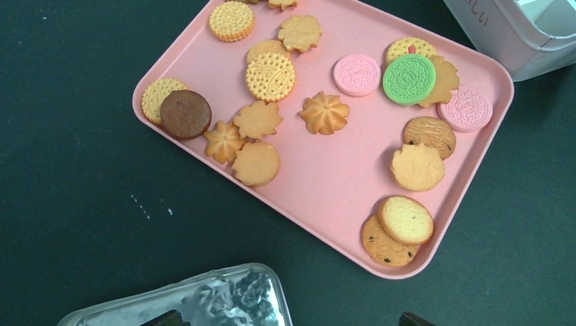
- In a frame centered on the orange cookie near column 447, row 84 with image x pointing right, is the x coordinate of the pale pink cookie near column 356, row 68 positive or negative?
- Negative.
- In the picture, if the dark brown cookie near column 185, row 108 slid a little to the right, would the sideways gap between the dark brown cookie near column 185, row 108 and the pale pink cookie near column 356, row 68 widen?
- No.
- In the camera view, does sliding the dark brown cookie near column 185, row 108 toward the orange cookie near column 447, row 84 mean moving it right or left?
- Right.
- Would tapping the white compartment box near column 521, row 30 from the left move it closer to the middle of the image?
- No.
